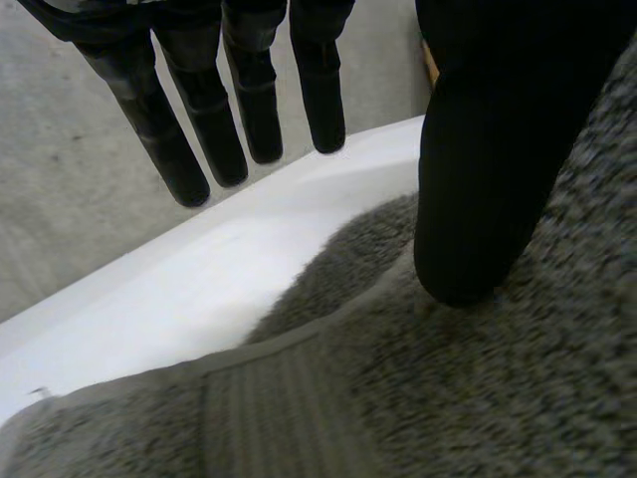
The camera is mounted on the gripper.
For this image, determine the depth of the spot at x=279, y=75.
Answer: Estimated at 788 mm.
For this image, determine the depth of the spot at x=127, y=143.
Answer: Estimated at 565 mm.
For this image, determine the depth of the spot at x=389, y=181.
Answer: Estimated at 376 mm.
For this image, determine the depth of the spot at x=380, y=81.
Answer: Estimated at 1070 mm.
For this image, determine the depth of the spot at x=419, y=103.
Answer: Estimated at 1235 mm.
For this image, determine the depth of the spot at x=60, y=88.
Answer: Estimated at 504 mm.
